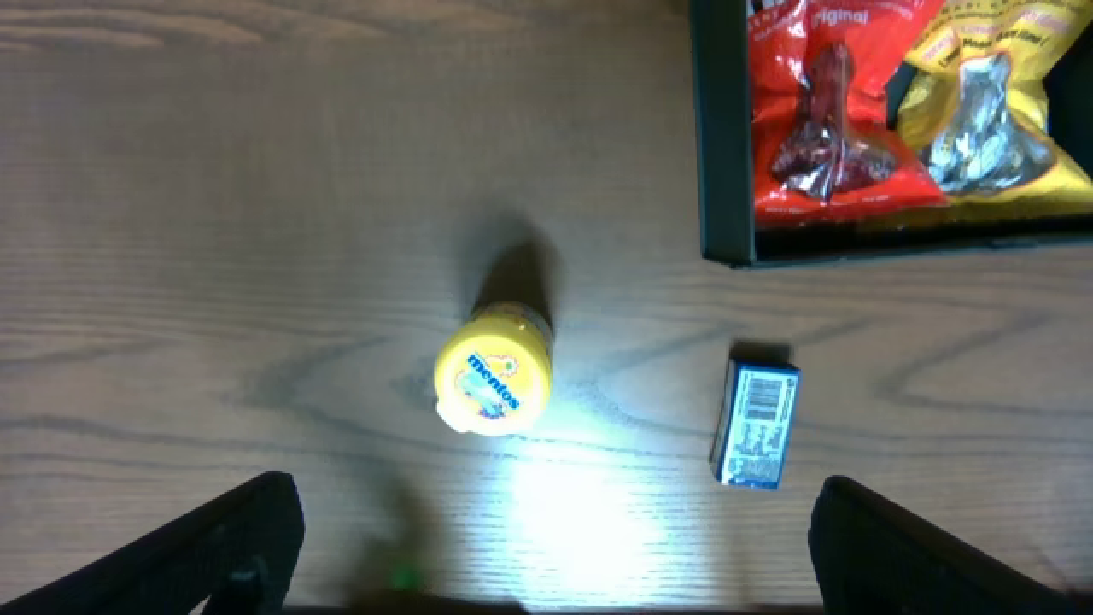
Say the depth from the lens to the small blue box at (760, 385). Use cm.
About 32.9 cm
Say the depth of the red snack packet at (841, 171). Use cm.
About 28.0 cm
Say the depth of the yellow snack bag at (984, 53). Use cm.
About 27.3 cm
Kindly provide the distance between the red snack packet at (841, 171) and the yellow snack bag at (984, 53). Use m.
About 0.089 m
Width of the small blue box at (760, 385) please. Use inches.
About 1.6 in
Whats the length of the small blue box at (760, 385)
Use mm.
About 76 mm
